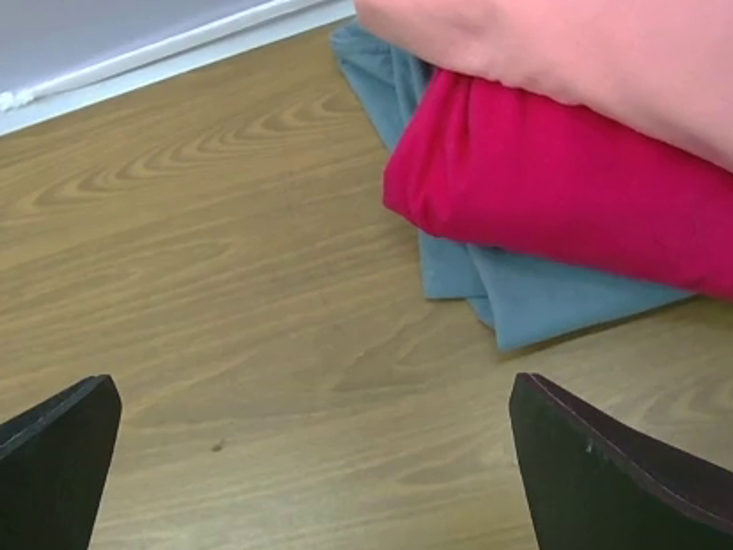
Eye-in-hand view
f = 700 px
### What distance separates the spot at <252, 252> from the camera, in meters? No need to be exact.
About 0.44 meters

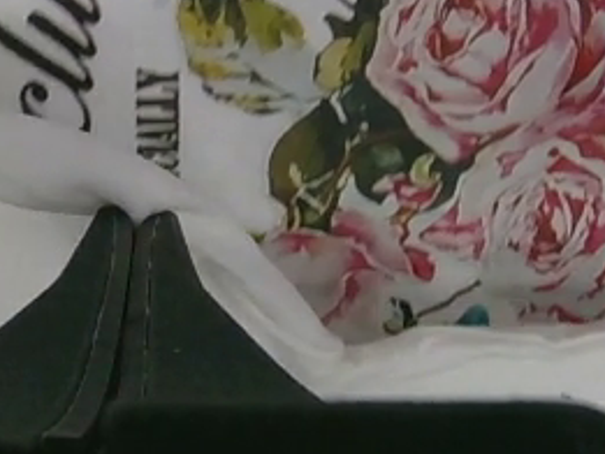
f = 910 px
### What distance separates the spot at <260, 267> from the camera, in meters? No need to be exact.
About 0.24 meters

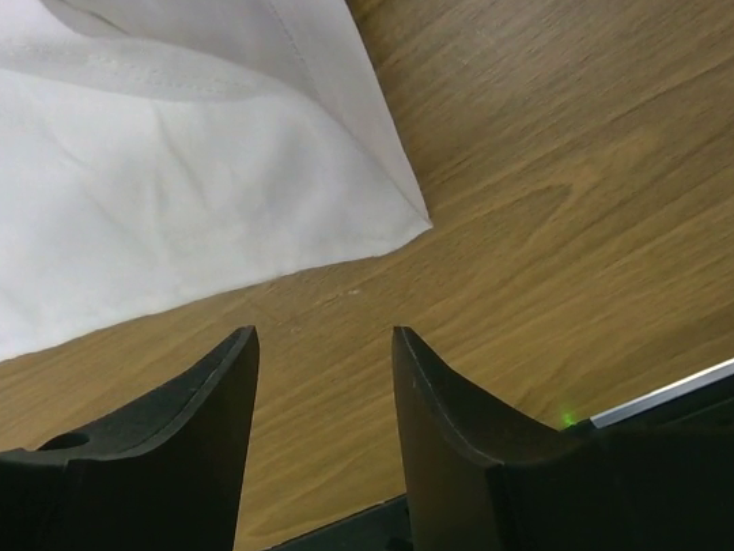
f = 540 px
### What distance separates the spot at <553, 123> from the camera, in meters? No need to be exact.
About 0.16 meters

